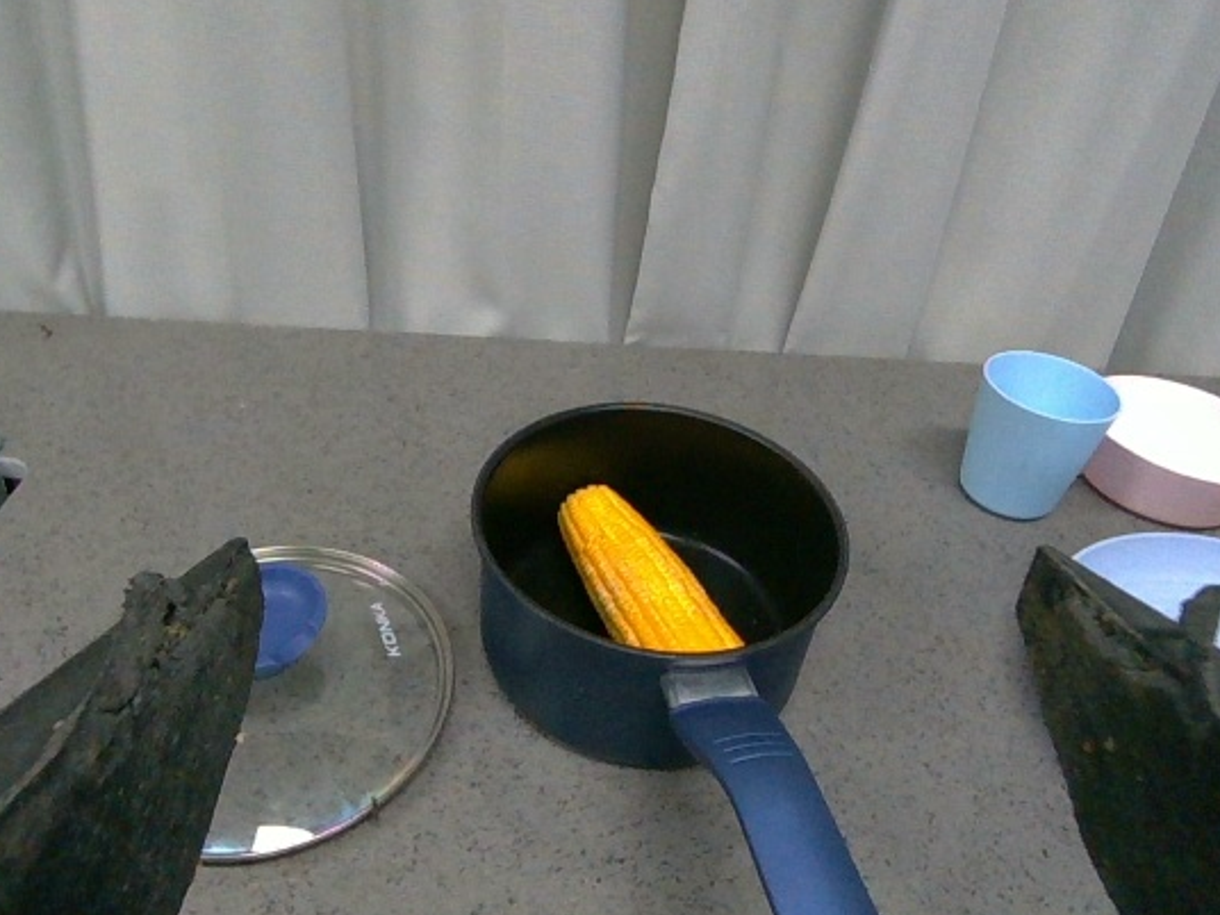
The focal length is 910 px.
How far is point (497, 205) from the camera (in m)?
0.652
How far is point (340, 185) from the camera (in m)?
0.640
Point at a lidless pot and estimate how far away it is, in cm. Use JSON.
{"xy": [756, 524], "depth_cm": 47.5}
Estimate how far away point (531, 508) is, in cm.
47.6
